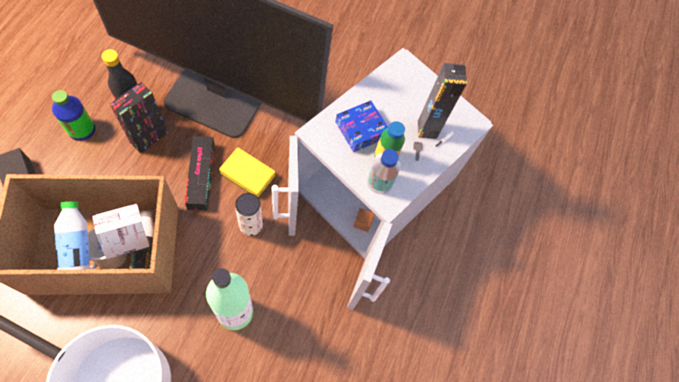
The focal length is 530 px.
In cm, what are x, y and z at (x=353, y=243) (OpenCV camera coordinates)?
(3.2, 12.1, 122.7)

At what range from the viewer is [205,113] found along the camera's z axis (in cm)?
132.9

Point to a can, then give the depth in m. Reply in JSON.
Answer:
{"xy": [248, 214], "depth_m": 1.105}

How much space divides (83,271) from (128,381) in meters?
0.254

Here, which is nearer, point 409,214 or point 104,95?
point 409,214

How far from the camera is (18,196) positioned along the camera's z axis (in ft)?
3.546

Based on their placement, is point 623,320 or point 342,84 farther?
point 342,84

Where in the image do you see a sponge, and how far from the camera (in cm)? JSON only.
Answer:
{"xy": [247, 172], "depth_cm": 125.4}

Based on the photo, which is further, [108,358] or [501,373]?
[501,373]

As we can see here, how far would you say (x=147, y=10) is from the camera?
1141mm

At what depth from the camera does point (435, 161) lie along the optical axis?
1055 mm

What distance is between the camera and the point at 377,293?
1080 millimetres

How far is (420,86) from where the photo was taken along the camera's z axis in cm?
112.4

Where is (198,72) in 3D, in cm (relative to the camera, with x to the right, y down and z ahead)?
(-33.6, -28.4, 127.6)

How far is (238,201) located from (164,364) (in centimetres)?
34.9

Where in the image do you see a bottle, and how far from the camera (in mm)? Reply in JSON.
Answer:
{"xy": [383, 172], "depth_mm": 940}

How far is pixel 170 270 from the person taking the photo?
3.764 ft

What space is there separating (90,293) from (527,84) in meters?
1.220

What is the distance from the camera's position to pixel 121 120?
115.1 cm

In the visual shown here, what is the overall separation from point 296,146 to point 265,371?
1.554ft
